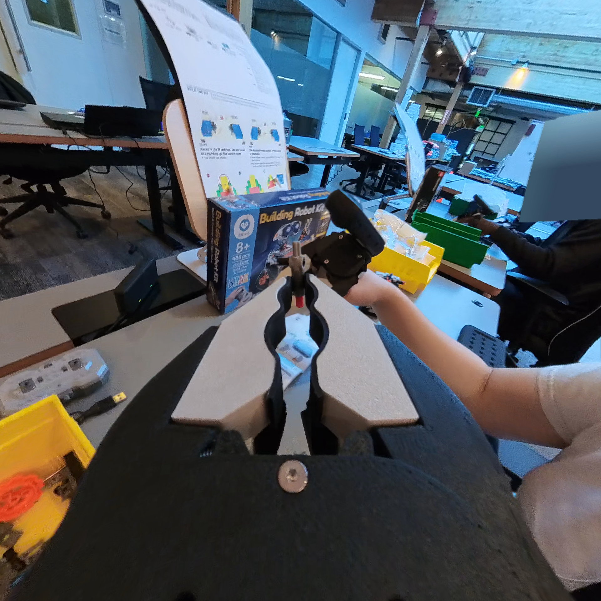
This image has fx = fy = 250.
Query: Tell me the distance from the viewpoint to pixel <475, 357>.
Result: 0.386 metres
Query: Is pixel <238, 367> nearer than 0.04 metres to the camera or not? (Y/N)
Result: N
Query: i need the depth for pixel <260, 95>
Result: 0.541 metres
